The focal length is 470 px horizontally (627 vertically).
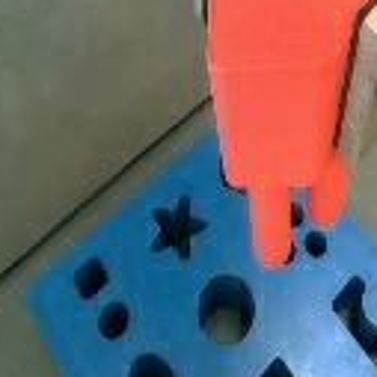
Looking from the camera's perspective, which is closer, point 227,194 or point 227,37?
point 227,37

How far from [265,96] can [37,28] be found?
320mm

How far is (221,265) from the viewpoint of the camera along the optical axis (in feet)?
1.185

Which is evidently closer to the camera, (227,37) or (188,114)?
(227,37)

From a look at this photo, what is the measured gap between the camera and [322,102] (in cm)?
10.8

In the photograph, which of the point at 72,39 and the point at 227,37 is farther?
the point at 72,39

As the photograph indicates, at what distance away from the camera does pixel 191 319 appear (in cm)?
34.6

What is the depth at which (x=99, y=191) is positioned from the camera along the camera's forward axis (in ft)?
1.499

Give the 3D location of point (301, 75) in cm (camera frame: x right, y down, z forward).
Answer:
(2.6, -1.9, 10.3)

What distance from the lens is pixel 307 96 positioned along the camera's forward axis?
0.350 feet

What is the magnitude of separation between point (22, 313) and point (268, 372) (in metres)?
0.210

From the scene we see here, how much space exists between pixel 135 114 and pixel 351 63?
35.7 centimetres

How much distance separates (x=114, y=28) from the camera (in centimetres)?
42.4

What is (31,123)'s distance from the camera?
1.327ft

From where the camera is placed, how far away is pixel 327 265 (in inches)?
13.94

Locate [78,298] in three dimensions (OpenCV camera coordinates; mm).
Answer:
(-79, 60, 360)

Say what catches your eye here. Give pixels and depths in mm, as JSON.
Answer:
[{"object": "blue board", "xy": [105, 354], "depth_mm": 341}]

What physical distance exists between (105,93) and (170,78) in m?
0.067
